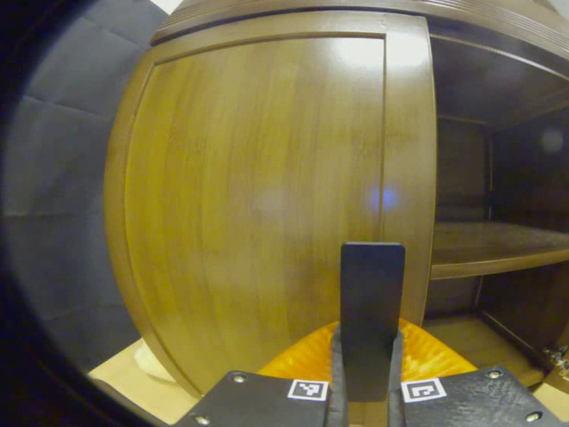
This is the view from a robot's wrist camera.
Measured from the camera, the spot at [400, 106] is 101 mm away.
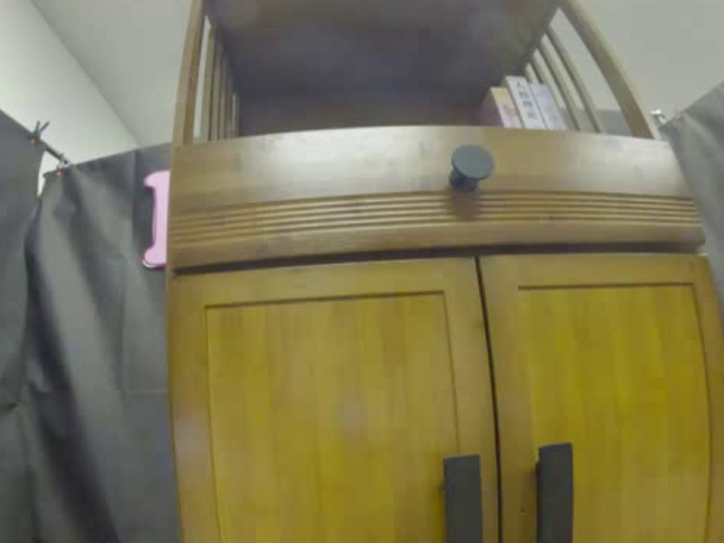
Measured from the camera, the shoe cabinet at [447, 481] is 335 mm away.
